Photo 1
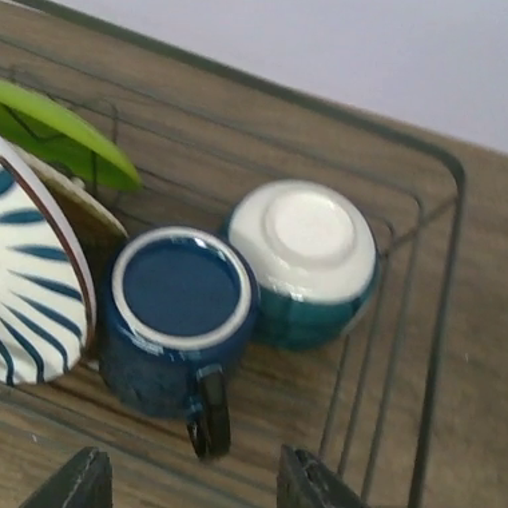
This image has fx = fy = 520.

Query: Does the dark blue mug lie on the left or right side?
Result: Left.
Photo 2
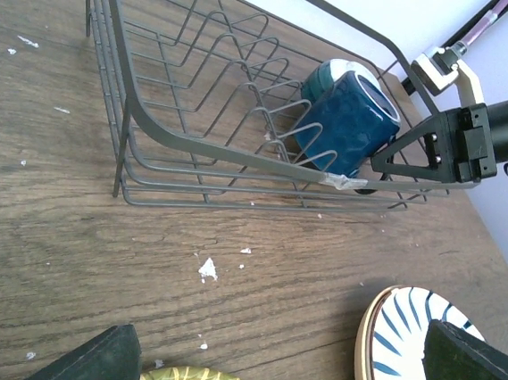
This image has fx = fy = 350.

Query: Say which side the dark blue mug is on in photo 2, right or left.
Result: Right.
